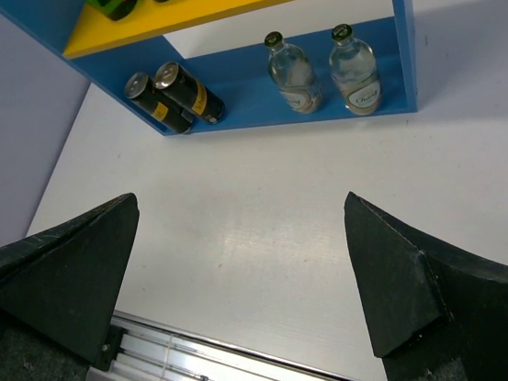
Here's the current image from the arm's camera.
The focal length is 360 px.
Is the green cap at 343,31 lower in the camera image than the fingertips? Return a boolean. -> false
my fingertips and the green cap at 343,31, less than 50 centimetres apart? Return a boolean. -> true
